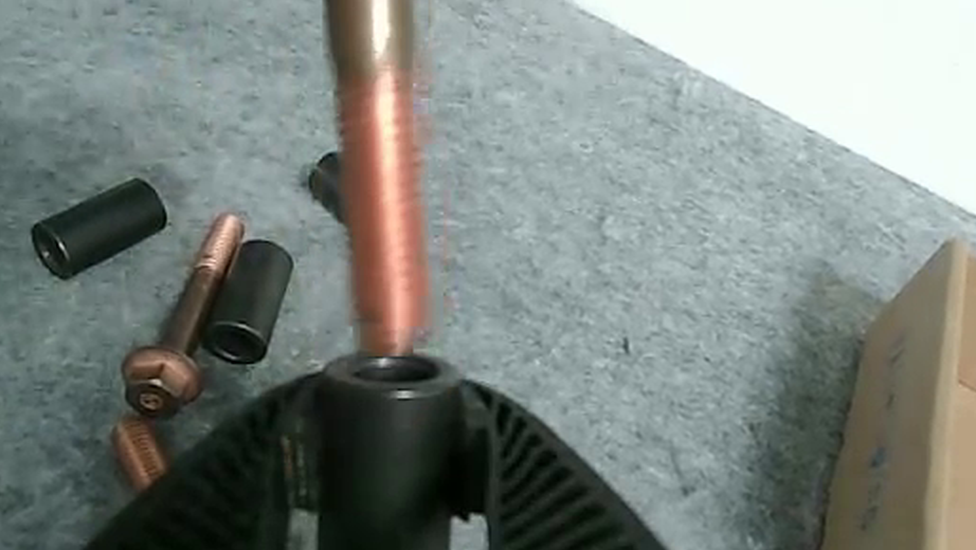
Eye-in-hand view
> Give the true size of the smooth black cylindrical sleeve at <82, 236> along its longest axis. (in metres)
about 0.037 metres
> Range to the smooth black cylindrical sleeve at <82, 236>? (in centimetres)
about 24.1 centimetres
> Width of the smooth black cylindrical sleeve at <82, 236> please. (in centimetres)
about 1.8 centimetres
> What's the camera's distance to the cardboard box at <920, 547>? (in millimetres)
about 192 millimetres
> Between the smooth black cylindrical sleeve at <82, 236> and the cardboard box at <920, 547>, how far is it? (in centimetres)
about 22.4 centimetres
